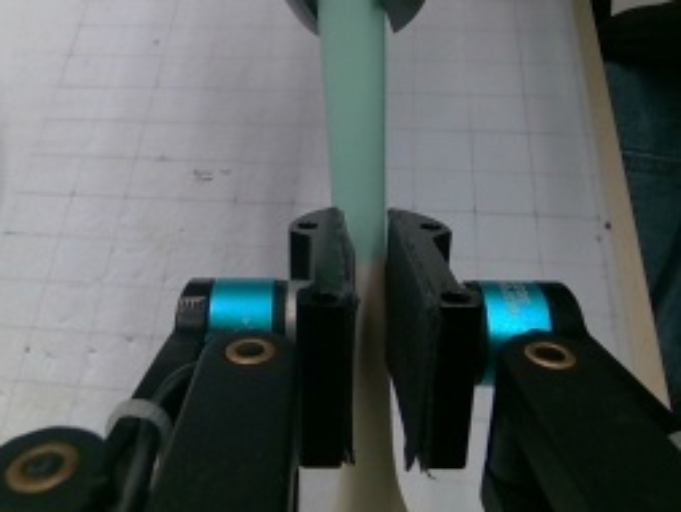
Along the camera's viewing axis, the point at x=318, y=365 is 3 inches out.
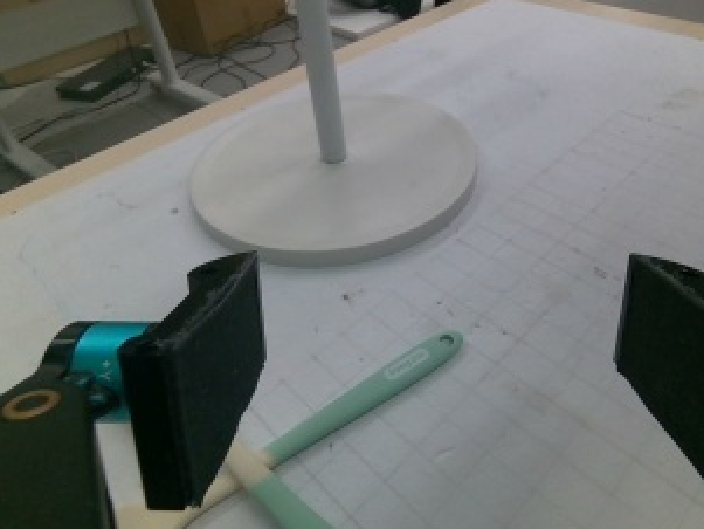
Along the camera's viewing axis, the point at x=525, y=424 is 9 inches out.
